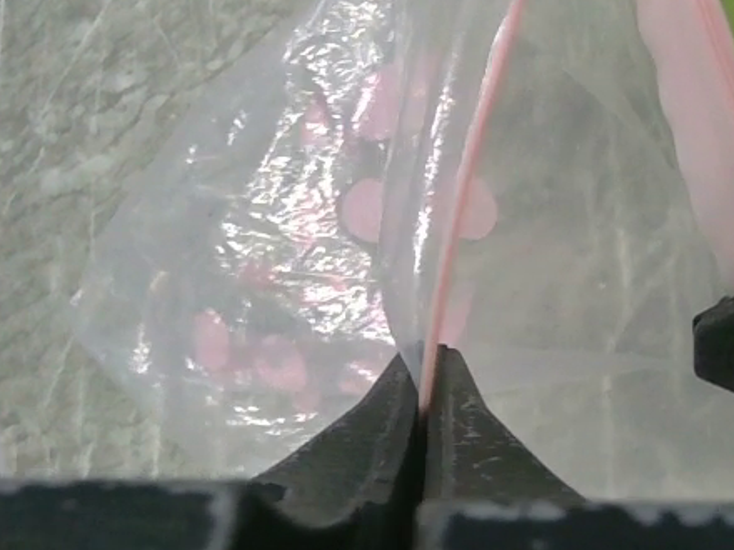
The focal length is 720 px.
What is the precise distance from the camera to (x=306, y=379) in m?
0.355

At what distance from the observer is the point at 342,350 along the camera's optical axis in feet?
1.139

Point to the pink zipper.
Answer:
(487, 104)

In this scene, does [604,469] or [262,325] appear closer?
[604,469]

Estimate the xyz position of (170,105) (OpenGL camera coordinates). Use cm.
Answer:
(-10.2, 9.0, -40.0)

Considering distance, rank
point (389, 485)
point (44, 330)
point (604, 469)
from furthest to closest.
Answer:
point (44, 330) > point (604, 469) > point (389, 485)

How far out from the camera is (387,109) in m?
0.346

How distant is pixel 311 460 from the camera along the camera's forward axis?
0.088 m

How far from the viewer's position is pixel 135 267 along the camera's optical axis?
403 millimetres

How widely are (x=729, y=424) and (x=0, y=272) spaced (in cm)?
39.9

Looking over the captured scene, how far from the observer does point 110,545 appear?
34 mm

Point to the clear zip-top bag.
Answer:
(257, 257)

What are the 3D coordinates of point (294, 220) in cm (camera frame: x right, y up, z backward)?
(-3.4, 2.7, -36.1)

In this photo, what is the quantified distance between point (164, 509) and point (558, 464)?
0.302 m

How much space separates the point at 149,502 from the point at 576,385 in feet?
0.969

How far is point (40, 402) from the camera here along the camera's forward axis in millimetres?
428

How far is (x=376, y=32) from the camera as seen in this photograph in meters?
0.353

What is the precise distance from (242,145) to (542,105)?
154mm

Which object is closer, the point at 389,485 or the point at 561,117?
the point at 389,485
